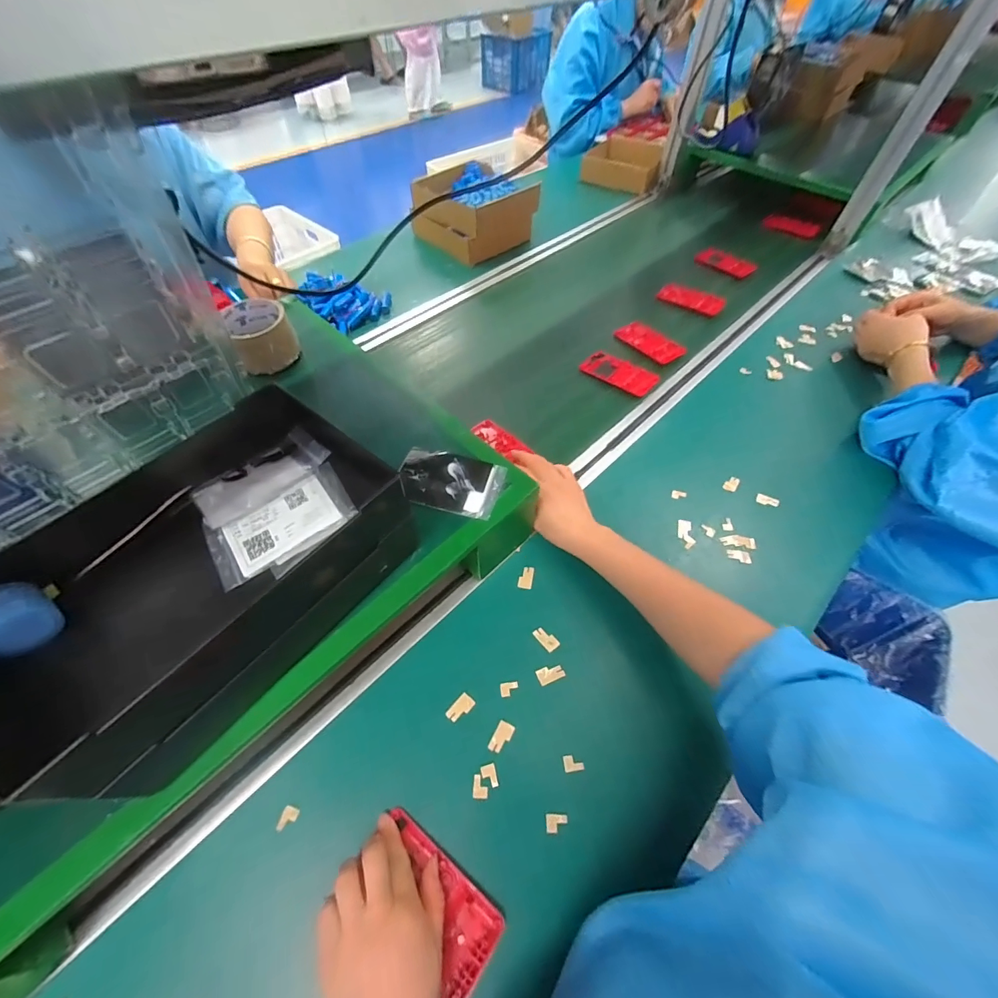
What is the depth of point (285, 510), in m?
0.33
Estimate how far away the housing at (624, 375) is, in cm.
70.6
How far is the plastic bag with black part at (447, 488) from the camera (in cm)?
44.0
